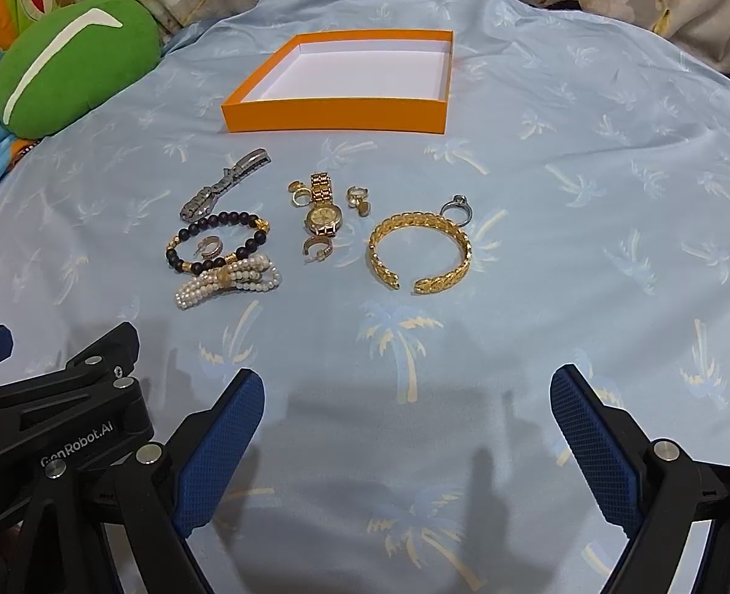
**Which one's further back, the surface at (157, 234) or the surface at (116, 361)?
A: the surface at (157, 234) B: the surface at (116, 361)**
A

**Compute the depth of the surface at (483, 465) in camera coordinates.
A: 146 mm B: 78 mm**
A

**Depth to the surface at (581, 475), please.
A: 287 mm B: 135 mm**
B

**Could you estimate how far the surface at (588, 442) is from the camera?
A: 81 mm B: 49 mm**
A

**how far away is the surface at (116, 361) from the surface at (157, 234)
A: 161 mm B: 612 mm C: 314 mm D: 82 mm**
A

